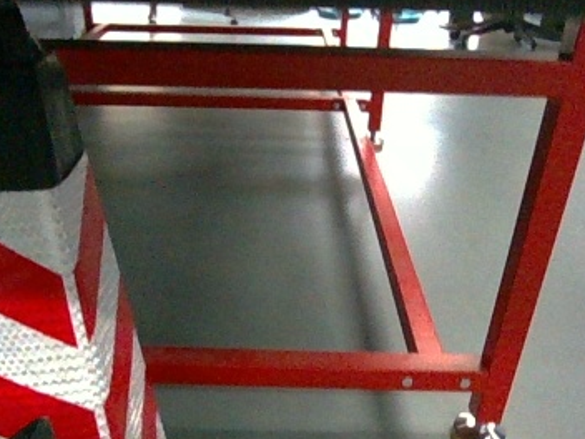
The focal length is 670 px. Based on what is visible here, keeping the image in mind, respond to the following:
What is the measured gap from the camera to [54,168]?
49.3 centimetres

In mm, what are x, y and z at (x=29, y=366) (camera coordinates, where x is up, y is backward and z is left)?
(-120, -530, 216)

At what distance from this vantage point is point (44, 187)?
490 millimetres

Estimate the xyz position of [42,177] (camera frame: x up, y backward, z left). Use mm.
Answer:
(31, -488, 184)

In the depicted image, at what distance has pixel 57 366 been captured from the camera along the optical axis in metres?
0.533

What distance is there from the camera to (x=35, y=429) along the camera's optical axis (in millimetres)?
88

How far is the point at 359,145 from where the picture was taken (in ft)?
6.696

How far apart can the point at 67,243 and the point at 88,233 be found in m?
0.036

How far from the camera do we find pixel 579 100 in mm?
746

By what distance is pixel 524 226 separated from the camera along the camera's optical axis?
34.29 inches

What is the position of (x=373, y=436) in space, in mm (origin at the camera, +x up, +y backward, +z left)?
(-339, -1018, -126)

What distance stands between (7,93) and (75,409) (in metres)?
0.231

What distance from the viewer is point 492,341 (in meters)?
0.963

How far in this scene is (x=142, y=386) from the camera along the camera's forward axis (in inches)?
25.76
